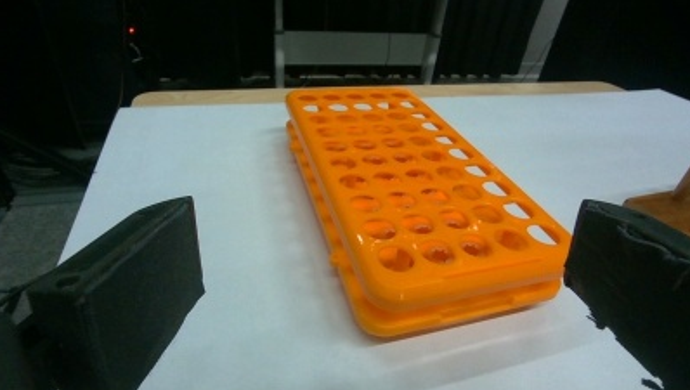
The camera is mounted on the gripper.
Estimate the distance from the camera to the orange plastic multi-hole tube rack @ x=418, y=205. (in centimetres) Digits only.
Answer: 22.2
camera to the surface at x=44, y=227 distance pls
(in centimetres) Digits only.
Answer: 112.3
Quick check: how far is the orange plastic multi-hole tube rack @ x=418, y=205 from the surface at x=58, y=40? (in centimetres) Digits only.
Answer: 133.5
